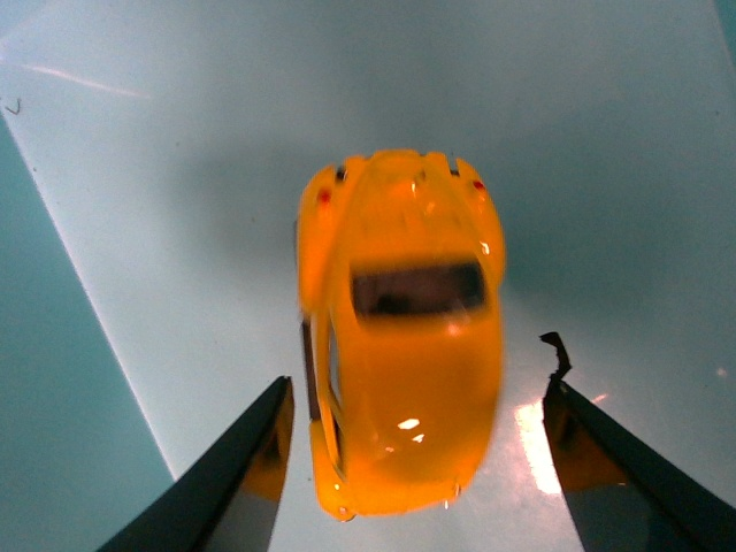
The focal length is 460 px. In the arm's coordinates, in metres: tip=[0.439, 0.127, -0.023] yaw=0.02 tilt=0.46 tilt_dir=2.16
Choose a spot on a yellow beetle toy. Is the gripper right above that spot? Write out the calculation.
Yellow beetle toy: pixel (403, 334)
Going straight down, the gripper lands at: (407, 379)
Error right in the picture: about 0.001 m
Error up in the picture: about 0.015 m
Picture right, in the arm's axes = (cos(yaw), sin(yaw)) = (cos(0.02), sin(0.02)) = (1.000, 0.020)
Picture up, in the arm's axes = (-sin(yaw), cos(yaw)) = (-0.020, 1.000)
Move = error right * picture right + error up * picture up = 0.001 * (1.000, 0.020) + 0.015 * (-0.020, 1.000) = (0.001, 0.015) m
New position = tip + move = (0.439, 0.127) + (0.001, 0.015) = (0.440, 0.142) m
Length of the move = sqrt(0.001^2 + 0.015^2) = 0.015 m
Lined up (within 0.02 m)? 0.015 < 0.02, so yes
